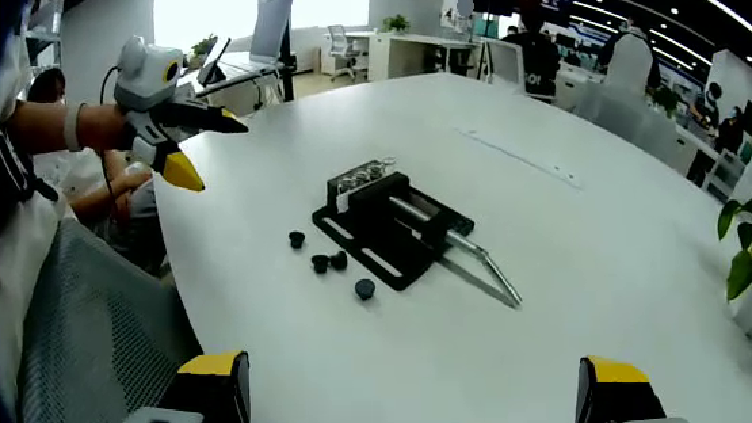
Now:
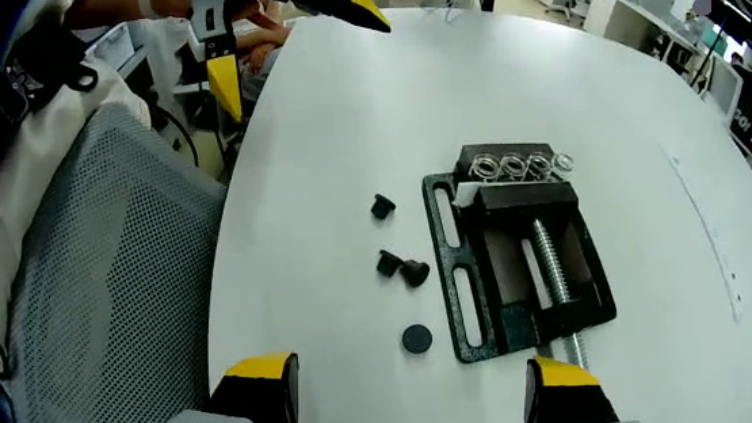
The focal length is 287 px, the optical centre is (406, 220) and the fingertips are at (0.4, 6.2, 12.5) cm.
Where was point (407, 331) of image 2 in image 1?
[357, 285]
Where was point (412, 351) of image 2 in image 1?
[365, 297]
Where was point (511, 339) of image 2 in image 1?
[420, 264]
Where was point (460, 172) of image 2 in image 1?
[332, 197]
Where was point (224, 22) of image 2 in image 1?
[161, 133]
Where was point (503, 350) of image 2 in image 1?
[419, 272]
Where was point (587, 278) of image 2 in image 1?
[438, 210]
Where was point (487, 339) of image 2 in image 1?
[404, 272]
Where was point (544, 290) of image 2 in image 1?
[416, 230]
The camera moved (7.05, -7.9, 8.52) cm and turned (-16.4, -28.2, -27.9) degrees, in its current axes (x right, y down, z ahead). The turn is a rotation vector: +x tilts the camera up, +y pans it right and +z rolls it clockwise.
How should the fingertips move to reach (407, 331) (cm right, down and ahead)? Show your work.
Match in image 1: (357, 285)
Lens distortion: small
Without the rotation = (357, 285) rotated by (16.4, 28.2, 27.9) degrees = (492, 208)
Disparity in y = 208 - 331 = -123 px
Pixels from centre = 208 - 220 = -12 px
Depth = (focal length * move down - pixels from centre * move ahead) / disparity = (287 * (-7.9) - (-12) * 8.52) / (-123) = (-2267.3 - (-102.24)) / (-123) = -2165.06 / (-123) = 17.6 cm
Right of the camera ≈ 0.1 cm
Down from the camera ≈ 7.1 cm
Offset = (right, down, depth) - fingertips = (0.1, 7.1, 17.6) - (0.4, 6.2, 12.5) = (-0.3, 0.9, 5.1) cm
Is that point where the fingertips would close? no
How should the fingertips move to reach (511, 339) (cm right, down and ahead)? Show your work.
Match in image 1: (420, 264)
Lens distortion: too large to triangulate
Depth by eye ≈ 15.4 cm
Right of the camera ≈ 6.3 cm
Down from the camera ≈ 7.1 cm
Offset = (right, down, depth) - fingertips = (6.3, 7.1, 15.4) - (0.4, 6.2, 12.5) = (5.9, 0.9, 2.9) cm
Is that point where the fingertips would close? no
